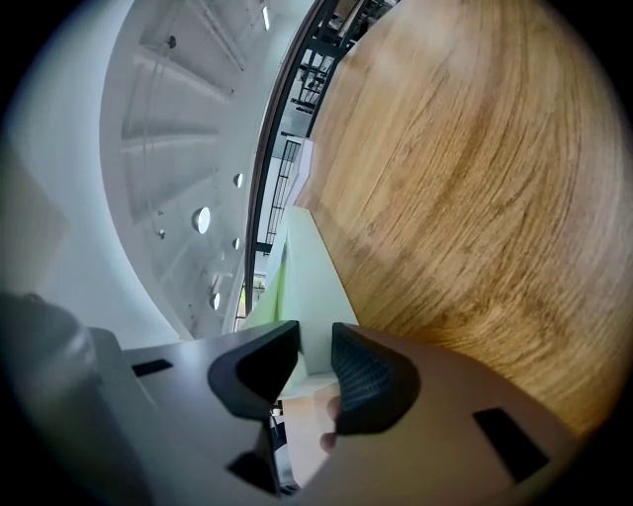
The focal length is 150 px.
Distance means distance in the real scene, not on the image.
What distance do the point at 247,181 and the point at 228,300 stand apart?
16.985 feet

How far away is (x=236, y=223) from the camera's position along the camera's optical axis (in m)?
7.520

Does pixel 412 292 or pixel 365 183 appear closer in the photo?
pixel 412 292

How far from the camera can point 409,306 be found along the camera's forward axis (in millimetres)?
88

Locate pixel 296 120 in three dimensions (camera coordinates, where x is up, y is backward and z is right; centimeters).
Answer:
(599.1, -555.1, -94.0)

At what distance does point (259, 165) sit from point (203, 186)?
5345 millimetres

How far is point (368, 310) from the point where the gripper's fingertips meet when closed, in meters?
0.056

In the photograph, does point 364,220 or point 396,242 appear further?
point 364,220

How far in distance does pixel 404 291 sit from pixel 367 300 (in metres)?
0.041

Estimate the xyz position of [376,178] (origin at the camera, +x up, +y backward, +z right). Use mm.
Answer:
(75, -141, 62)

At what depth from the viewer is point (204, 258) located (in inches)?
195.87

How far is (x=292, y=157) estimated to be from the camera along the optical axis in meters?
5.833

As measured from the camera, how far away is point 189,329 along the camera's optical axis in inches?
144.69

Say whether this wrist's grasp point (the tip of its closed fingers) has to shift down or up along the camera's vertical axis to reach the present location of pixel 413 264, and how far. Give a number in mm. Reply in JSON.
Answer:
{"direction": "up", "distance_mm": 43}

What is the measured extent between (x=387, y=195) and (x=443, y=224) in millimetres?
63

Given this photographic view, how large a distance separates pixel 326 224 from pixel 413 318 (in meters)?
0.187

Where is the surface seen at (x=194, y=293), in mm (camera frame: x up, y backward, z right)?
(-1506, -4253, -4273)

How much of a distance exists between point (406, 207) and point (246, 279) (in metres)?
1.388

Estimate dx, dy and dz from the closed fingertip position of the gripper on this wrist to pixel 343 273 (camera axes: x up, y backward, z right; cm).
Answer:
(2.6, -6.5, 3.9)

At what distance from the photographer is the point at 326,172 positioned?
289 mm

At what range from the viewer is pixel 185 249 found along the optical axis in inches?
146.81

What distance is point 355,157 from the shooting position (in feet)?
0.613

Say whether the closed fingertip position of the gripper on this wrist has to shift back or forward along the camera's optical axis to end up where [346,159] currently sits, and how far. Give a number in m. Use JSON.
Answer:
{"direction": "forward", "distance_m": 0.105}

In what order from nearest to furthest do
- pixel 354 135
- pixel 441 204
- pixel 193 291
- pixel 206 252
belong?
pixel 441 204 < pixel 354 135 < pixel 193 291 < pixel 206 252

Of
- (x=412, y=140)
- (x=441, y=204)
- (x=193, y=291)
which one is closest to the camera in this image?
(x=441, y=204)

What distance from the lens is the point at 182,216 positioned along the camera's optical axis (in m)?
3.426
